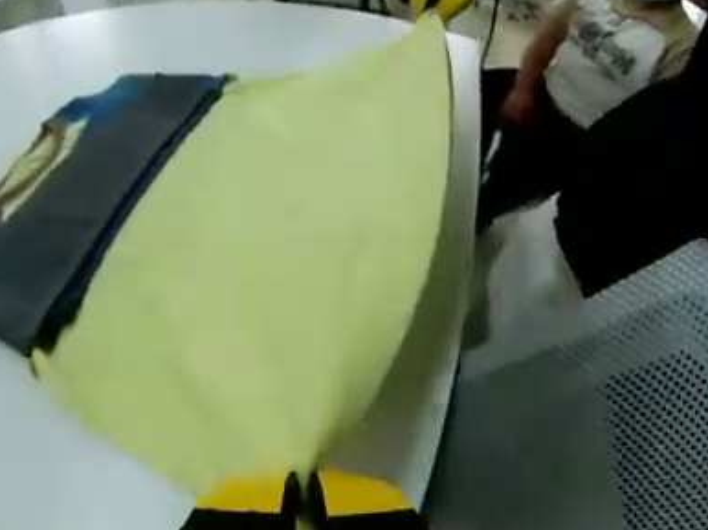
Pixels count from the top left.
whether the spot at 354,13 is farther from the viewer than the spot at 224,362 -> Yes
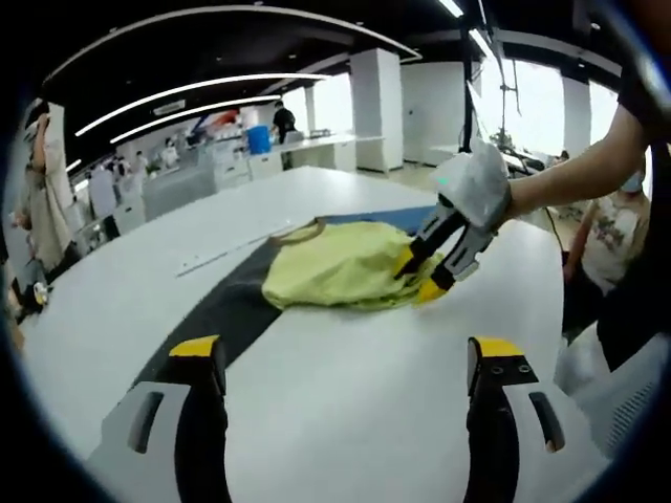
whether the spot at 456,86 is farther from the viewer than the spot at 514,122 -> Yes
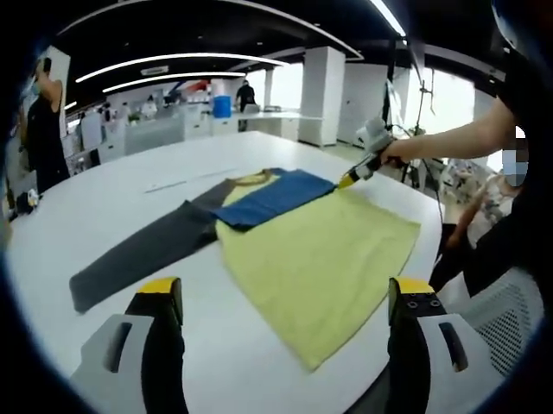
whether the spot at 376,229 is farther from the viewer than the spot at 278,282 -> Yes
